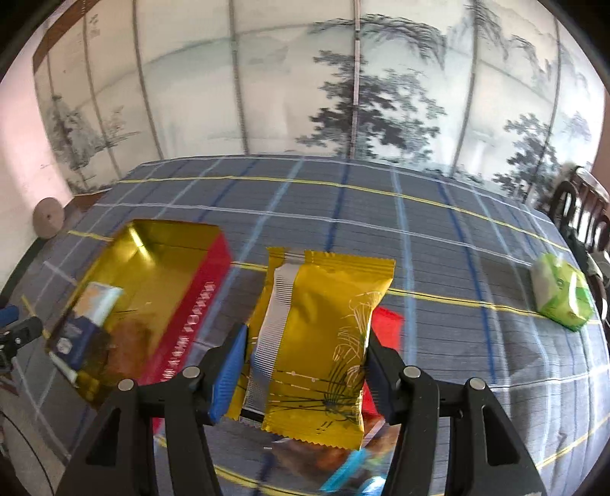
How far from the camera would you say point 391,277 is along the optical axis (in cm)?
11.5

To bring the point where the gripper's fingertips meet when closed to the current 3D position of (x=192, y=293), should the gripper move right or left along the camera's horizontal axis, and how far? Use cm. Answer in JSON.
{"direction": "left", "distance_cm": 10.2}

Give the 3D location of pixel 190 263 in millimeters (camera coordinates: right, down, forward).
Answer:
(-143, 0, 281)

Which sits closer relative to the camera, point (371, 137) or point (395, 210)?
point (395, 210)

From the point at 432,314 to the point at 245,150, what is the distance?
105.6 centimetres

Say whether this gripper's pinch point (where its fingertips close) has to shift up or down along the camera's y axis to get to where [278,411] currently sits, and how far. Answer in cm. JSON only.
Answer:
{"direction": "down", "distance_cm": 3.0}

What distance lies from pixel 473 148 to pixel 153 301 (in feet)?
3.985

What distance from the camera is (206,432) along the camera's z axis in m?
0.149

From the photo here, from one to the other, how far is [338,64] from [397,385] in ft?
3.119

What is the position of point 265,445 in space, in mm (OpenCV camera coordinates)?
(-28, 146, 145)

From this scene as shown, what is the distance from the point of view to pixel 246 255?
0.953ft

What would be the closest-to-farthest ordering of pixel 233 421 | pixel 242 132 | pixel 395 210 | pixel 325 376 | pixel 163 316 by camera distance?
pixel 325 376
pixel 233 421
pixel 163 316
pixel 395 210
pixel 242 132

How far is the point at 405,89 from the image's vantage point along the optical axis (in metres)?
0.639

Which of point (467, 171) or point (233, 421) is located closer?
point (233, 421)

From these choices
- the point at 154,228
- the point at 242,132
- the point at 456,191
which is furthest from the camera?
the point at 242,132

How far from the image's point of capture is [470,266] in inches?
10.47

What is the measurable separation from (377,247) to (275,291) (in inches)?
8.40

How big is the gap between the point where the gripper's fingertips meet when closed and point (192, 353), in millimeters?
140

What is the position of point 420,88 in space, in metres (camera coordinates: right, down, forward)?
(0.460, -0.673, 0.619)

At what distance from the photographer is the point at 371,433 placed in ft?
0.441

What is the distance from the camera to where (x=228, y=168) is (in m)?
0.480

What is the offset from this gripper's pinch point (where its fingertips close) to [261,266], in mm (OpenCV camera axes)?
(-48, -34, 148)

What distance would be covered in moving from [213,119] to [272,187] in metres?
0.794

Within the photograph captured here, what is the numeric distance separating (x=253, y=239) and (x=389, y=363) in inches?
10.21

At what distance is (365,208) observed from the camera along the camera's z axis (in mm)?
355

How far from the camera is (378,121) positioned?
76.1cm

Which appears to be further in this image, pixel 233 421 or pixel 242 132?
pixel 242 132
